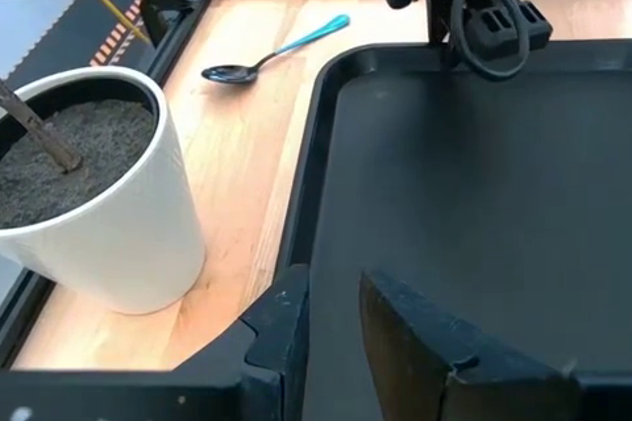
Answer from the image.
> Tell me which way, left or right, the TCP should go for the spoon near (229, 74). Format: JSON
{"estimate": "left"}
> What's the distance between the gripper's fingertips and the tray near (512, 191)? Answer in millimetres. Format: JSON
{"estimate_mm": 282}
> How far is the spoon near (229, 74) displaced vertically from the end effector's aim, in the end effector frame? Answer in millimetres. Format: JSON Count down as positive.
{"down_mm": -43}
